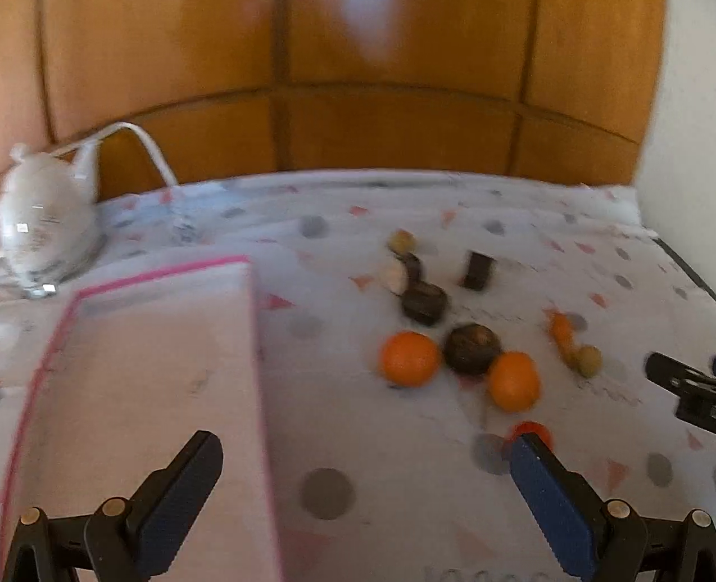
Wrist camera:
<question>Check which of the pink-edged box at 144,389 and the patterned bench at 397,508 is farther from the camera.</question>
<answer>The pink-edged box</answer>
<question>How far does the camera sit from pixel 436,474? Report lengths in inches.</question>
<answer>6.8 inches</answer>
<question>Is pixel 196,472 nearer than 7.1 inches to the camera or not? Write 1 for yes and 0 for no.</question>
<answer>1</answer>
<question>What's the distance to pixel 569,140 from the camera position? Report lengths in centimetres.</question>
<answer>52.0 centimetres</answer>
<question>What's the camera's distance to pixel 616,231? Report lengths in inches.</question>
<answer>18.0 inches</answer>
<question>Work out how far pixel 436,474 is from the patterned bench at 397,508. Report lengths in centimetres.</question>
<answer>3.1 centimetres</answer>
